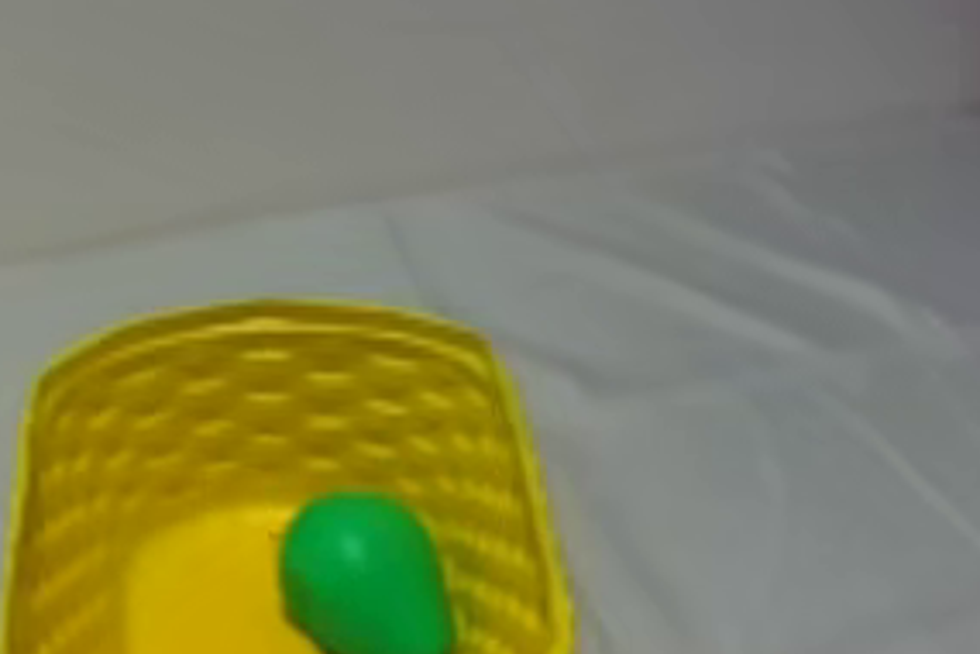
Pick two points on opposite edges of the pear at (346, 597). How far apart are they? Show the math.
Actual size ≈ 6.4 cm
Endpoints: (284, 601), (449, 592)
Size in the image = √((449 − 284)² + (601 − 592)²) = 165 px
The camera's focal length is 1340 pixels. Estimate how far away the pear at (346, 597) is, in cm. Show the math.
Depth = focal length × actual size / size in the image = 1340 × 6.4 / 165 = 52.0 cm
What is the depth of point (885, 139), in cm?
81.1
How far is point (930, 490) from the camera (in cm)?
58.1
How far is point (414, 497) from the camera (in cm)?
55.0
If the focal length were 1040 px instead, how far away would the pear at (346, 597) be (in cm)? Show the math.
Depth = focal length × actual size / size in the image = 1040 × 6.4 / 165 = 40.3 cm
